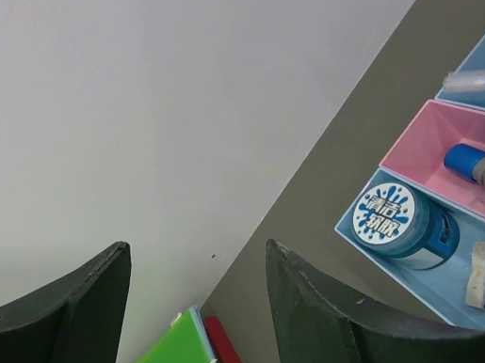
[request] Is the pink bin at (441, 126) right of the gripper or left of it? Tell me briefly.
[reply] Right, I think.
[request] How far should I advance the hand so its fingertips are level with the pink bin at (441, 126)? Tell me briefly.
[reply] 7.8 in or so.
[request] Would you say the light blue bin at (476, 64) is left or right of the gripper? Tell me briefly.
[reply] The light blue bin at (476, 64)? right.
